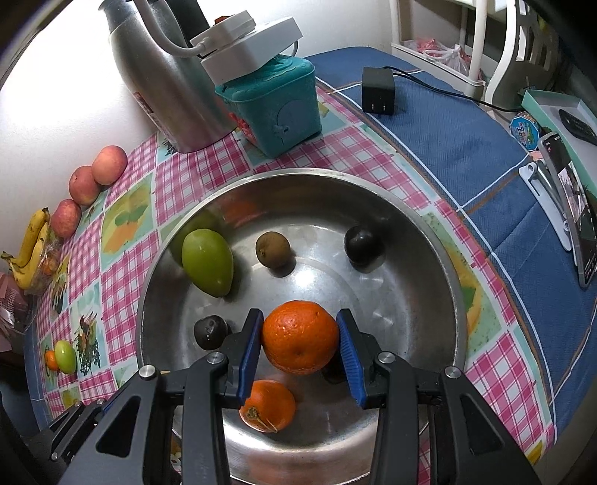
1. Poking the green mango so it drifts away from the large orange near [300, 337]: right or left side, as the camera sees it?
Right.
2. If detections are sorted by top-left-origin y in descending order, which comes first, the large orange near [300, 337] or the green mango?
The large orange.
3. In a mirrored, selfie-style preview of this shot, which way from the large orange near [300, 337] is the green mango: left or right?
Right.
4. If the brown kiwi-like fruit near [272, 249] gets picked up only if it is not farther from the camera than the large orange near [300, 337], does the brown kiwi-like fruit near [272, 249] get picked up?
No.
